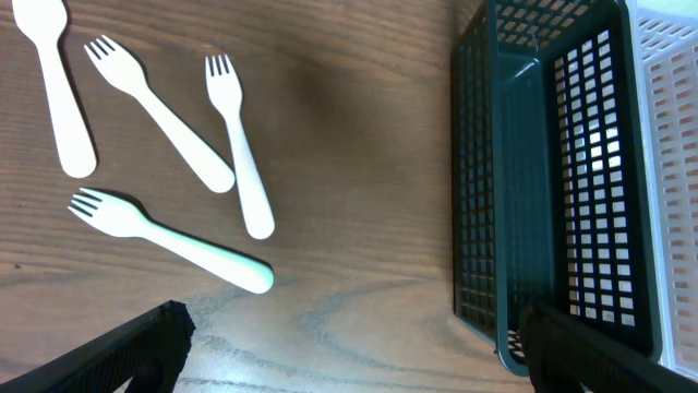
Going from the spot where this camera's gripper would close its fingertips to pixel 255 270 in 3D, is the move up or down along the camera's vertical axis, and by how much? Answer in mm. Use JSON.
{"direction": "down", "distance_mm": 22}

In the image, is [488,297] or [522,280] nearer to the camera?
[488,297]

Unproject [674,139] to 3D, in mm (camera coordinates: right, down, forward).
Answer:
(324, -59, 352)

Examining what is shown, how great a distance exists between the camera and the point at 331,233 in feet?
0.964

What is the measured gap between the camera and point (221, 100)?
0.289 m

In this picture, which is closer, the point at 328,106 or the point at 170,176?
the point at 170,176

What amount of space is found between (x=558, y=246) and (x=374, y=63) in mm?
239

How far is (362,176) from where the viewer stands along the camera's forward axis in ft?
1.008

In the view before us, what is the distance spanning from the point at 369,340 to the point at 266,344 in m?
0.081

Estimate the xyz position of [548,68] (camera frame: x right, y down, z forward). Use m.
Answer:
(0.196, -0.129, 0.351)

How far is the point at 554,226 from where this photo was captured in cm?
33.0

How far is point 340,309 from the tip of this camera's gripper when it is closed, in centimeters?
19.9

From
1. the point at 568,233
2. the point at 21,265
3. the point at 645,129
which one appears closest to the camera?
the point at 21,265

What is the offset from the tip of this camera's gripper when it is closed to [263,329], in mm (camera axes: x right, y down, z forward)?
(-67, 67, 176)

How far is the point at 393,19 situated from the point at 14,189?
337 mm

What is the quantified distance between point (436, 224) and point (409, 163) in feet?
0.195

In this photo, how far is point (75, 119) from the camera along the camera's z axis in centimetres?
26.3

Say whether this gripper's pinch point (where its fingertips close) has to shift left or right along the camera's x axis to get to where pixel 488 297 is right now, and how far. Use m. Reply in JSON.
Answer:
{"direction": "right", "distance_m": 0.096}

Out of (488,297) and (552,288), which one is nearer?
(488,297)

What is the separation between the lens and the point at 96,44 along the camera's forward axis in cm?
27.7

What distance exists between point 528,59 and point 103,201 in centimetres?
40.0

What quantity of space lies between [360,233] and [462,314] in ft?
0.351

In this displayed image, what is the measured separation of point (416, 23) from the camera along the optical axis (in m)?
0.342

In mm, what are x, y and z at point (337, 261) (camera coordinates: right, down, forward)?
(-12, 52, 291)

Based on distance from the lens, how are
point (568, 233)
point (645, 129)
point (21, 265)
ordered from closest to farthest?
1. point (21, 265)
2. point (645, 129)
3. point (568, 233)

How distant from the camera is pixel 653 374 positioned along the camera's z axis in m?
0.062

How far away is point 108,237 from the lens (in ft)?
0.849
